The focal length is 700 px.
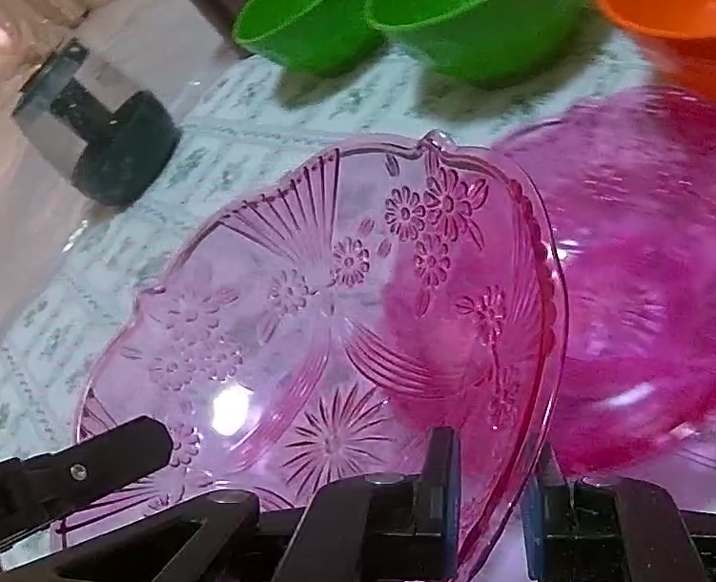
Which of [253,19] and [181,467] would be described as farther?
[253,19]

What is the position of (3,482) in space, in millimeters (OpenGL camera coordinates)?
(-94, -49, -166)

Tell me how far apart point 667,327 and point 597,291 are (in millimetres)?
41

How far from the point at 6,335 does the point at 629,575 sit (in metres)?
0.766

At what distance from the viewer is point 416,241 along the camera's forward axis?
0.627 feet

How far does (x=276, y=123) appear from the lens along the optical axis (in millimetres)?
608

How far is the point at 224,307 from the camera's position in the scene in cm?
22.9

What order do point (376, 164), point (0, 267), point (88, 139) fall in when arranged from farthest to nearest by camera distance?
point (0, 267) > point (88, 139) > point (376, 164)

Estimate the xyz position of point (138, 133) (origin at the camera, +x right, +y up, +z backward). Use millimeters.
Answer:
(-224, 154, -681)

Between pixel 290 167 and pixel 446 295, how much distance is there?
38.4cm

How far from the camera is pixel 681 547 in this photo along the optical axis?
0.072m

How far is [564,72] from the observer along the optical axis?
0.410m

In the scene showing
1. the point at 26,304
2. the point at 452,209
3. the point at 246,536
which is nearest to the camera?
the point at 246,536

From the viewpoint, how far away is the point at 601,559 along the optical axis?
3.34 inches

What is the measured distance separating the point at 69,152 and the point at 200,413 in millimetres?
549

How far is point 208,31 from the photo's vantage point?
92.6cm

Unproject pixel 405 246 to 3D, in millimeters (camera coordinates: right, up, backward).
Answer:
(13, 12, -195)

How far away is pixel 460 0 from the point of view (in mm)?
481

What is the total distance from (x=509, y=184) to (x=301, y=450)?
9.8 cm

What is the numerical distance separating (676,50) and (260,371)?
8.31 inches

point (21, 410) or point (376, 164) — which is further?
point (21, 410)

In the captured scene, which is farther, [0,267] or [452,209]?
[0,267]

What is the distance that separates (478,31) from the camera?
0.383 m
